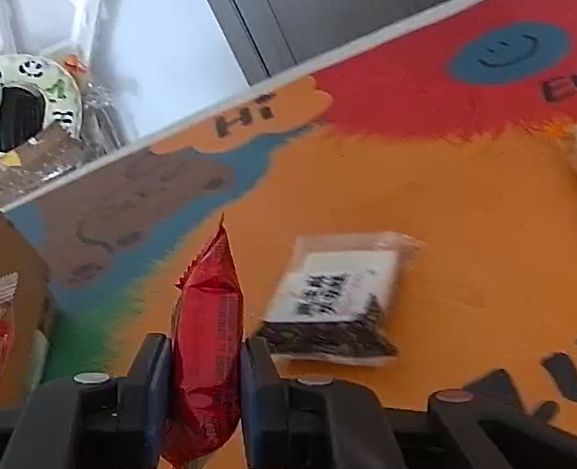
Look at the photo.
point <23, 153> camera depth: 1.668 metres
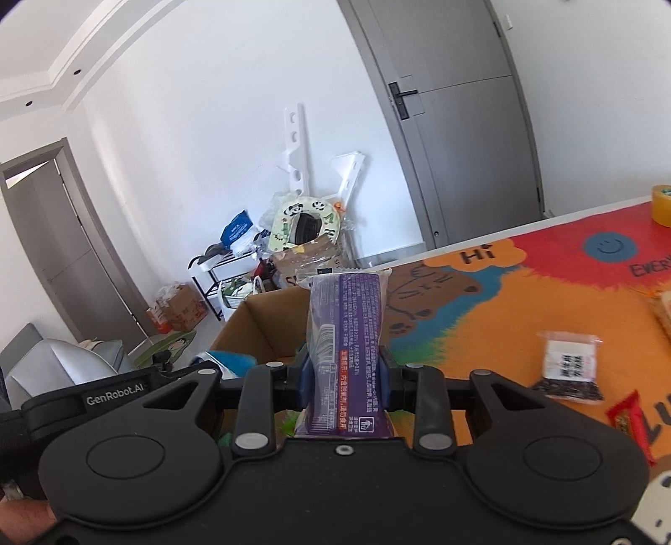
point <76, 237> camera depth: 1.903 metres
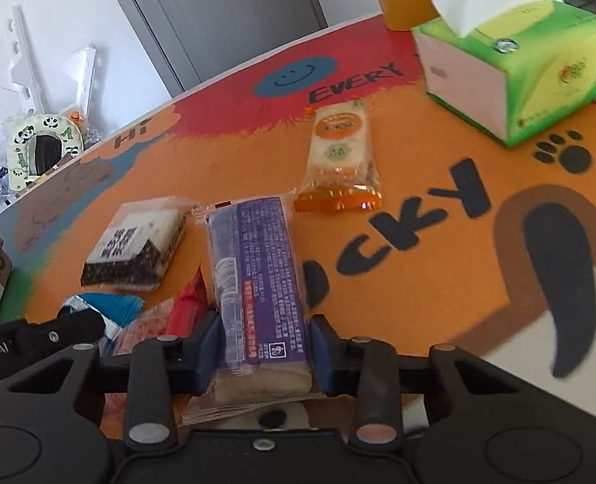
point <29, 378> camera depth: 0.067 metres
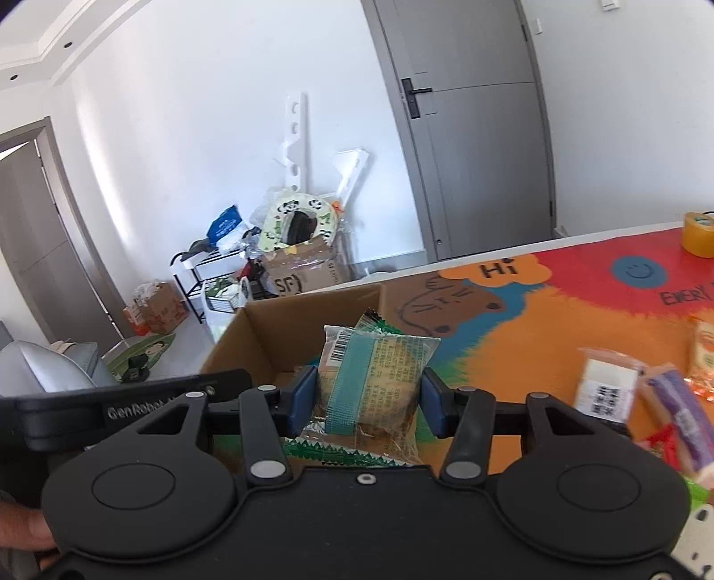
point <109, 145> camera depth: 1.676 metres
